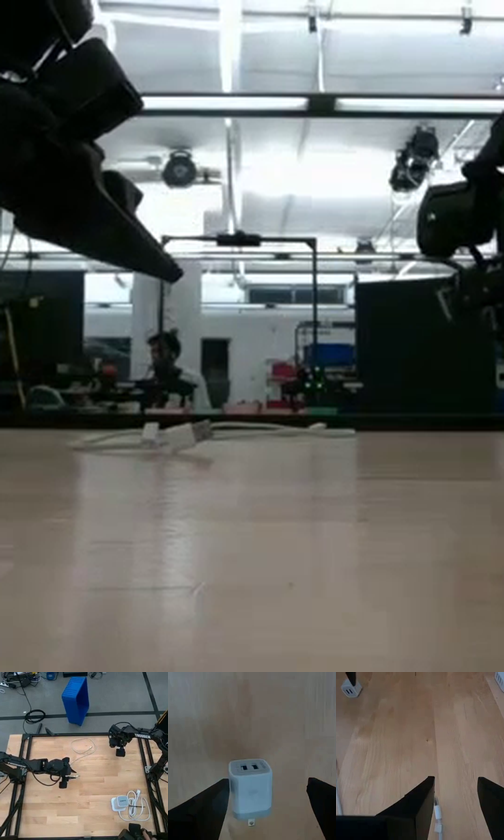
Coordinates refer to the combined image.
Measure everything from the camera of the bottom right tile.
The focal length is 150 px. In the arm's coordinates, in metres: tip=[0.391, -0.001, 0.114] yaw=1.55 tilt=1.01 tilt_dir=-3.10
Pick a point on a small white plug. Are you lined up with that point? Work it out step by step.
Small white plug: pixel (438, 812)
Where the gripper would land, going straight down: (458, 823)
Offset right in the picture ≈ -0.026 m
Offset up in the picture ≈ 0.013 m
Picture right, in the arm's axes = (cos(yaw), sin(yaw)) = (cos(1.55), sin(1.55)) = (0.021, 1.000)
Picture up, in the arm's axes = (-sin(yaw), cos(yaw)) = (-1.000, 0.021)
Move = offset right × picture right + offset up × picture up = -0.026 × (0.021, 1.000) + 0.013 × (-1.000, 0.021) = (-0.014, -0.026) m
New position = tip + move = (0.391, -0.001) + (-0.014, -0.026) = (0.377, -0.027) m
Length of the move = √((-0.014)² + (-0.026)²) = 0.030 m
Lined up (within 0.02 m)? 0.030 ≥ 0.02, so no
